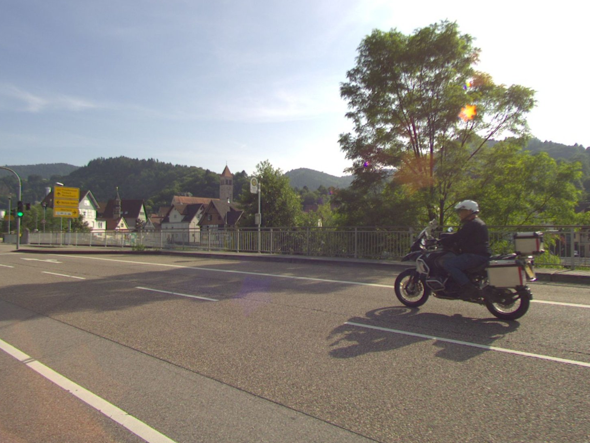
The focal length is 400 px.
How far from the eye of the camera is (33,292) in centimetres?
933

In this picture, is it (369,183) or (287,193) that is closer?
(369,183)

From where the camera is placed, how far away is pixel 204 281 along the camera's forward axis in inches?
415

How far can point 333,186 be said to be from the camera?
58.5ft

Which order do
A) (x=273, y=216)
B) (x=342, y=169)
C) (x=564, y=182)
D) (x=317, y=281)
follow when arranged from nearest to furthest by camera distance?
(x=317, y=281), (x=564, y=182), (x=342, y=169), (x=273, y=216)

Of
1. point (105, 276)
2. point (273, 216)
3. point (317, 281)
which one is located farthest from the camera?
point (273, 216)

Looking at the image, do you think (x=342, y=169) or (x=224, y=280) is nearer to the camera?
(x=224, y=280)

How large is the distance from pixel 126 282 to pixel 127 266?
16.2ft

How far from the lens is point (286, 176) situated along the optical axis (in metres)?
26.8

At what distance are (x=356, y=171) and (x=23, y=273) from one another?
13556mm

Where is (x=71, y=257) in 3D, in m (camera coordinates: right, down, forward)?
(-11.31, 1.77, 20.20)

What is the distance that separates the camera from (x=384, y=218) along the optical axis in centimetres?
1539

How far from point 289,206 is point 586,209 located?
14.9m

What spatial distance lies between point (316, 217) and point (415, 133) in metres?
10.7

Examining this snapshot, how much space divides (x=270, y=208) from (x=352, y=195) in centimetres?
980

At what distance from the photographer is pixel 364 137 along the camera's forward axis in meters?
18.5

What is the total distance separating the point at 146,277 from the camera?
11.8 m

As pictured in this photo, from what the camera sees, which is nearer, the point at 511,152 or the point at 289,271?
the point at 289,271

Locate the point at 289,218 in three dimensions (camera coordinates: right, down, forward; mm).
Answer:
(-328, -163, 25438)

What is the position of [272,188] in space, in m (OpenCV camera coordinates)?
(-1.50, -2.20, 27.26)

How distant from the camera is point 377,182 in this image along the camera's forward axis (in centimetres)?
2055

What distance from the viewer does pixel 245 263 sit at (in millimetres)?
15568

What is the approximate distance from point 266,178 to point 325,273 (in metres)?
14.6
